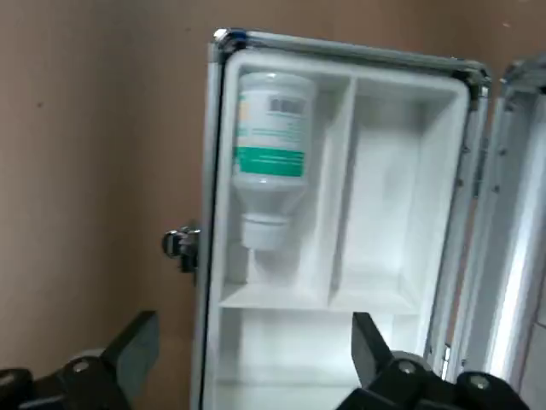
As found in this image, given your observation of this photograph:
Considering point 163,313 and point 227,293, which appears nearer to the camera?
point 227,293

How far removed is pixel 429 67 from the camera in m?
0.189

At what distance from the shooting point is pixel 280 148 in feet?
0.584

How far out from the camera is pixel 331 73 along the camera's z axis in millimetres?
185

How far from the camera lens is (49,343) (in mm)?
307

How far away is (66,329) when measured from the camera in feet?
1.007

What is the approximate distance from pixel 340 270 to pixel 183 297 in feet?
0.524

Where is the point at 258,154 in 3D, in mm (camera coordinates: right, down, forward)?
(-8, -30, 179)

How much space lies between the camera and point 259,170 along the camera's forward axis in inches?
7.11

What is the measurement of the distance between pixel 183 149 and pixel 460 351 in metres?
0.260

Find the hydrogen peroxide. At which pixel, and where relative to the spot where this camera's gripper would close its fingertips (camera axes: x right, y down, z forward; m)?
[270,154], offset (0.006, -0.080, 0.022)

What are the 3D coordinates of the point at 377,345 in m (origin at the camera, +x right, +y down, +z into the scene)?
(0.034, 0.045, 0.109)

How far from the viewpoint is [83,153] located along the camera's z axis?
285 mm

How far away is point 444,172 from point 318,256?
97mm

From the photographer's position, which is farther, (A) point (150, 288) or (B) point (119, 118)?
(A) point (150, 288)

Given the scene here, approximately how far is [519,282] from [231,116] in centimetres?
19.7

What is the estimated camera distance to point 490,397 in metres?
0.083

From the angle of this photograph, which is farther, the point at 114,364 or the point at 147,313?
the point at 147,313
